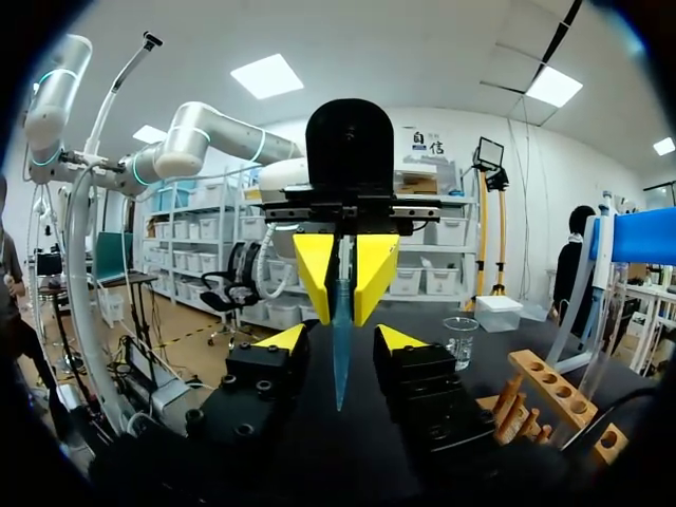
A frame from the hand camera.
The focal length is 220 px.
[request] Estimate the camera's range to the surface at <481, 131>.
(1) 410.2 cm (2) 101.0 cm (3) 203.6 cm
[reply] 3
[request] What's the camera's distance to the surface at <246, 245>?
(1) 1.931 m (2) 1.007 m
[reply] 1
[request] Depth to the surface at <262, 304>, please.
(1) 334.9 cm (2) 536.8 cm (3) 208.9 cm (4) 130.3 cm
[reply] 3
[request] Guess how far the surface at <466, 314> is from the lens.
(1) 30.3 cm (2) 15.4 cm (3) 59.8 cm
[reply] 3
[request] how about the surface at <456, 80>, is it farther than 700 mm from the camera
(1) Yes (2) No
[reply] 1
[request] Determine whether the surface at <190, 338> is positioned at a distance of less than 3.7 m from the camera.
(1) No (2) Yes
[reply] 2
